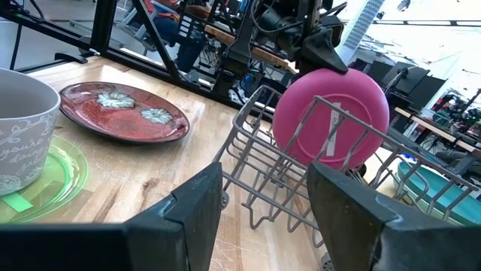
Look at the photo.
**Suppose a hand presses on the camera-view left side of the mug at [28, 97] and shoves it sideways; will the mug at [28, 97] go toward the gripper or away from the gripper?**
Toward the gripper

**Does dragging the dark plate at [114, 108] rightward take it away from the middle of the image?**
No

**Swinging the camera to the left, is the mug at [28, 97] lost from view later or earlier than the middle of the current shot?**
Later

